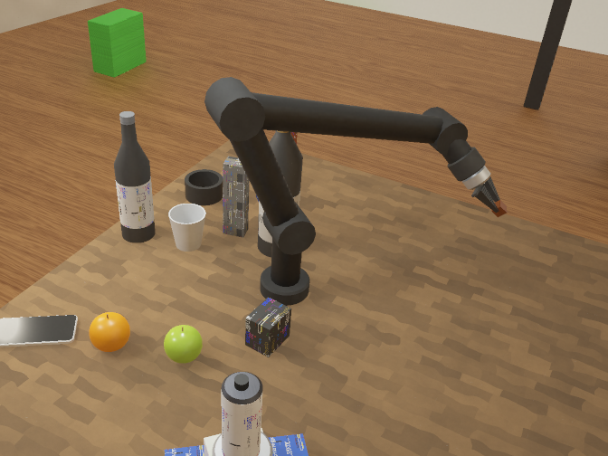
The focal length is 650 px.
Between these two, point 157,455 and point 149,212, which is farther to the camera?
point 149,212

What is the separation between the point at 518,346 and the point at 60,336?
2.860ft

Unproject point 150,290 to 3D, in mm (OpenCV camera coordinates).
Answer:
(-316, 130, 1323)

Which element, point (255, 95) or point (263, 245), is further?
point (263, 245)

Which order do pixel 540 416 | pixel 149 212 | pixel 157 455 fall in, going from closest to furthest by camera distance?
pixel 157 455 → pixel 540 416 → pixel 149 212

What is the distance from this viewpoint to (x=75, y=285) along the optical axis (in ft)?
4.329

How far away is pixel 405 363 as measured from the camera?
47.76 inches

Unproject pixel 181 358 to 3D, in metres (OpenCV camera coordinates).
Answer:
(-0.217, 0.232, 1.138)

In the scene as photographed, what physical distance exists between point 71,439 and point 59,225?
1931 mm

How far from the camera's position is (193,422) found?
1.066 meters

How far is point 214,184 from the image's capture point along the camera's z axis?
1.646 metres

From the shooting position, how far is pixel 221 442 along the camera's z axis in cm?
90.5

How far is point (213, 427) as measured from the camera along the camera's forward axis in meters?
1.062

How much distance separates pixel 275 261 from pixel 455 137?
48.8 centimetres

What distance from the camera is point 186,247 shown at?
142.9 cm

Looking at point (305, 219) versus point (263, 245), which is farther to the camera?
point (263, 245)

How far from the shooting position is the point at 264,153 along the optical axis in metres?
1.109

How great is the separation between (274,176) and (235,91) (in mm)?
180

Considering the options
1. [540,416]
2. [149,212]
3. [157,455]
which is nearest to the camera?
[157,455]

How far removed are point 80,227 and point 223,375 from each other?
1.850 meters

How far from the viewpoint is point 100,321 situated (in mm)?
1148

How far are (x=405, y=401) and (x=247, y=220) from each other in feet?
1.873

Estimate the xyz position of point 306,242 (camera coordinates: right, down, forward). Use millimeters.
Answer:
(4, 27, 1244)
